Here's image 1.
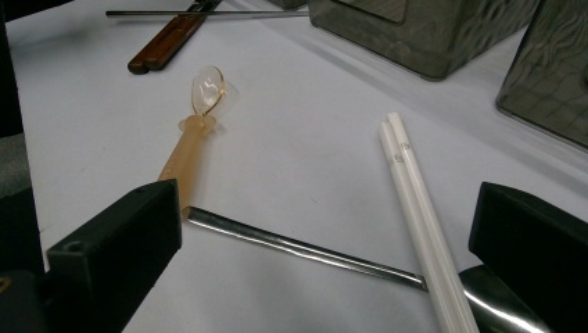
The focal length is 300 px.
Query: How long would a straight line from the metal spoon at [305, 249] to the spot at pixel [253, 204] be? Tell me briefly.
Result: Straight line: 4 centimetres.
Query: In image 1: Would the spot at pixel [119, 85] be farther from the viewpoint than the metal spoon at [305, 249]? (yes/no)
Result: yes
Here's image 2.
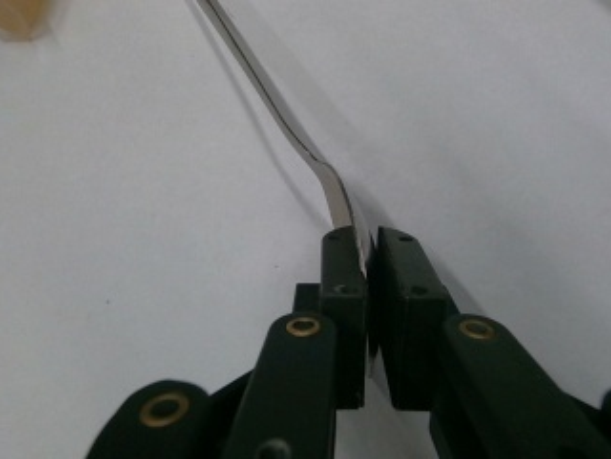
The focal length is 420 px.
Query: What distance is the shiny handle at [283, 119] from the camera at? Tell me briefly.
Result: Looks like 13 centimetres.
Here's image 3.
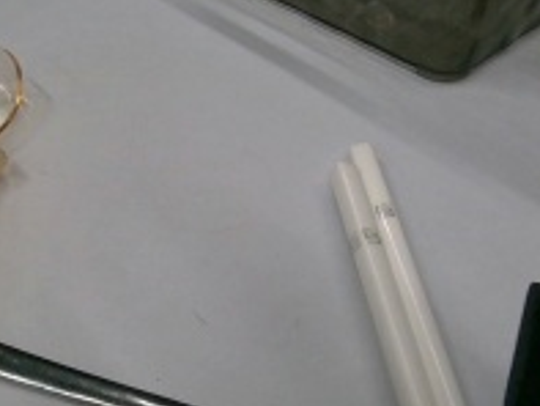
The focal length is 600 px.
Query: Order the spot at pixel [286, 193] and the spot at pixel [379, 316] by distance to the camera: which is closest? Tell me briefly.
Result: I'd say the spot at pixel [379, 316].
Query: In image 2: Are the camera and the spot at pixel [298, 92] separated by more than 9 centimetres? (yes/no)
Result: yes
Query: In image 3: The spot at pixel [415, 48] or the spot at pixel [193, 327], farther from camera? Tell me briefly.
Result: the spot at pixel [415, 48]
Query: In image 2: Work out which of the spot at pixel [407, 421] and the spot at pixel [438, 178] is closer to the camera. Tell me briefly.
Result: The spot at pixel [407, 421] is the nearer one.
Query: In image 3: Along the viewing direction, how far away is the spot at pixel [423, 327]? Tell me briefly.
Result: The spot at pixel [423, 327] sits about 15 centimetres away.
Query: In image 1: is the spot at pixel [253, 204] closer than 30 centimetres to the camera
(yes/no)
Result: yes
